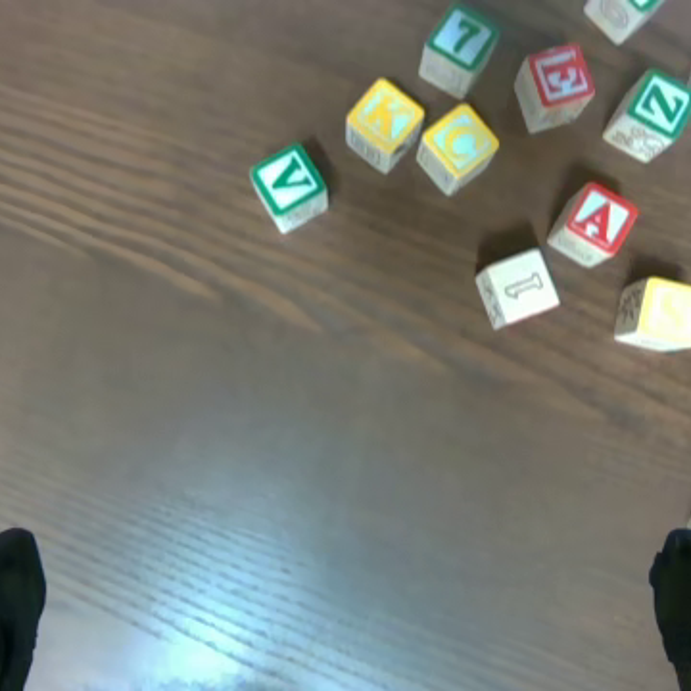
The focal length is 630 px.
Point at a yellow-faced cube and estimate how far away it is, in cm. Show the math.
Pixel: (386, 116)
Edges: (361, 154), (406, 97)
Apparent span = √((406 - 361)² + (154 - 97)²) = 73 px
Real span ≈ 3.7 cm
Distance from the camera = focal length × real span / apparent span = 630 × 3.7 / 73 = 31.9 cm
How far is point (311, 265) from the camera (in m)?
0.344
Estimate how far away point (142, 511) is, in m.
0.333
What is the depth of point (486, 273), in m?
0.316
